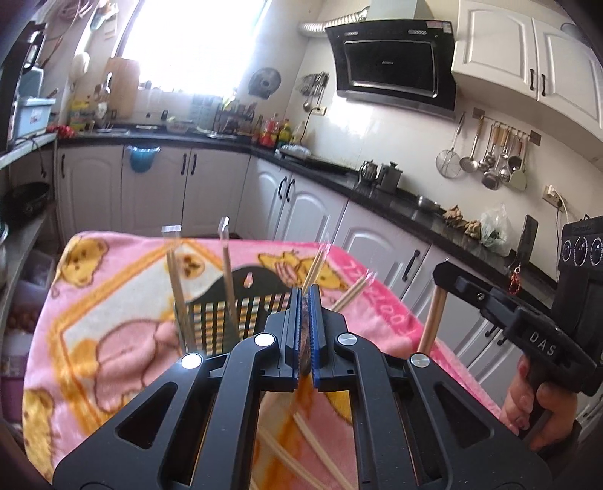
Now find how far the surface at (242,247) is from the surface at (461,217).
982 mm
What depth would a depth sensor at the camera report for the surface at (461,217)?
916 mm
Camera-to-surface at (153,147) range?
1004 mm
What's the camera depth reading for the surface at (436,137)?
1081 mm
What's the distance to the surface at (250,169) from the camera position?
1468 mm
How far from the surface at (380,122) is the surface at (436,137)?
409 mm
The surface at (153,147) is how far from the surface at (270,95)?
1224 mm
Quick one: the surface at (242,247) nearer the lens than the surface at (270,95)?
yes
